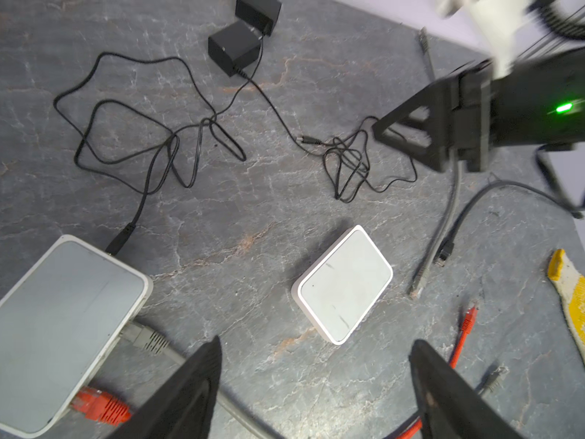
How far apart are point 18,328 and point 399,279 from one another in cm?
33.9

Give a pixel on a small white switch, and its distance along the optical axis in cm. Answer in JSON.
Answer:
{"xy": [344, 283], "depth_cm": 25.5}

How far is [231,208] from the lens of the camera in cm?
25.9

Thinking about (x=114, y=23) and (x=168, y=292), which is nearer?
(x=168, y=292)

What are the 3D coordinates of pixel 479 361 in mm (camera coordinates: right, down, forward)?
(248, 176, 311)

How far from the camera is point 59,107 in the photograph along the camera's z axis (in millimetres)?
233

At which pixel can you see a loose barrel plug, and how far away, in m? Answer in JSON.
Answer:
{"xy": [308, 139], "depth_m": 0.309}

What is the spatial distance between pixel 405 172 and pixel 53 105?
15.52 inches

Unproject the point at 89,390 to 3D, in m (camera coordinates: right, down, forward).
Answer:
(-0.143, 0.114, 0.189)

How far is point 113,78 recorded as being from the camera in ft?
0.833

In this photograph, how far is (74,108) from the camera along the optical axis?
23.7 centimetres

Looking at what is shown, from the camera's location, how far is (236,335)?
231 mm

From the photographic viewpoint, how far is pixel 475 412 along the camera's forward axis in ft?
0.209

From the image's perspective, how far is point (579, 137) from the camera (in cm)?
14.3

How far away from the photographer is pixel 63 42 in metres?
0.248

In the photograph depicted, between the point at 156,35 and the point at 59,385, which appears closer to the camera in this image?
the point at 59,385

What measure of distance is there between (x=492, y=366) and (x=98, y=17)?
60.4 centimetres

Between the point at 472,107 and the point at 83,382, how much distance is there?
318 mm

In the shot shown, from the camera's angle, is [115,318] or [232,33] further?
[232,33]

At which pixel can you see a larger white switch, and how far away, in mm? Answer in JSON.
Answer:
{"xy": [41, 334], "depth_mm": 181}
